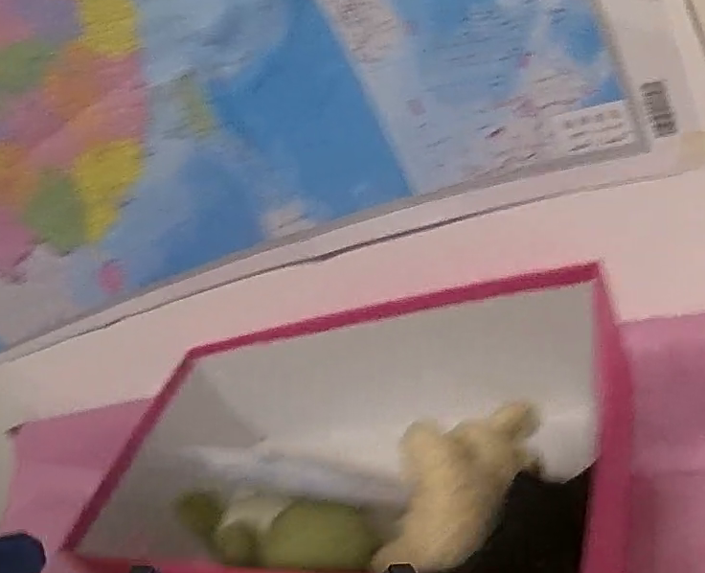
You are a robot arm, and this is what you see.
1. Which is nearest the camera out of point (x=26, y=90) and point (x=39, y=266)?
That would be point (x=26, y=90).
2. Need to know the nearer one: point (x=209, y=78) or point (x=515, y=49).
Should be point (x=515, y=49).
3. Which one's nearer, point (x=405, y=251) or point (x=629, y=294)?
Point (x=629, y=294), by the look of it.
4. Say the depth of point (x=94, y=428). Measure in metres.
Close to 0.548 m.
